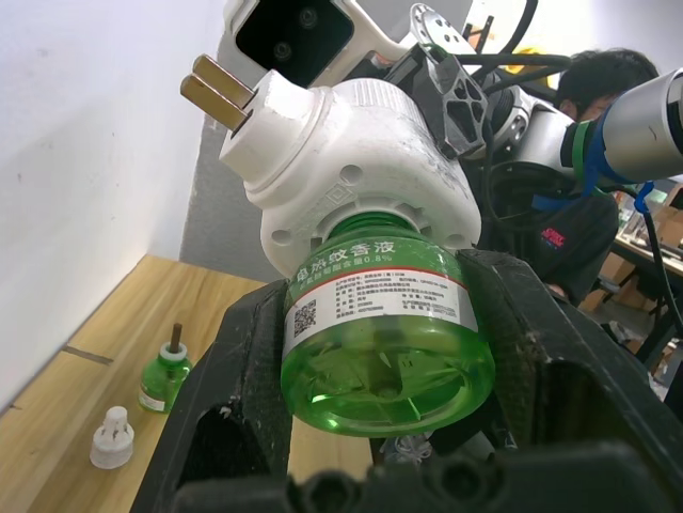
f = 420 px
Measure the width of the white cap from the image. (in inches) 1.0 inches
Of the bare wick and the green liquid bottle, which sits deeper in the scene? the bare wick
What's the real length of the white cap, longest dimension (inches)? 1.7 inches
